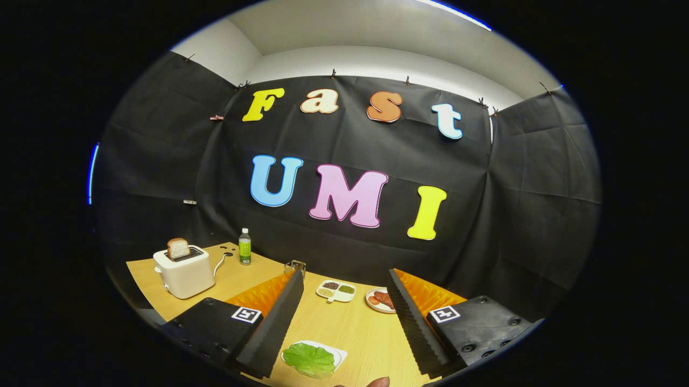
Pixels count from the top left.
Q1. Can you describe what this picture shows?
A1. A two-fingered gripper reaches over a wooden table with a toaster, a bottle and some food on dishes, in front of a black curtain with colourful letters on it.

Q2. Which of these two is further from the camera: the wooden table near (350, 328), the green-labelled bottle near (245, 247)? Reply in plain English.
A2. The green-labelled bottle, by depth.

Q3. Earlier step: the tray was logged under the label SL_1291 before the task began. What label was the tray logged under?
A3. SL_1291

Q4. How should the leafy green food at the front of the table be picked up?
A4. Gently, without crushing it.

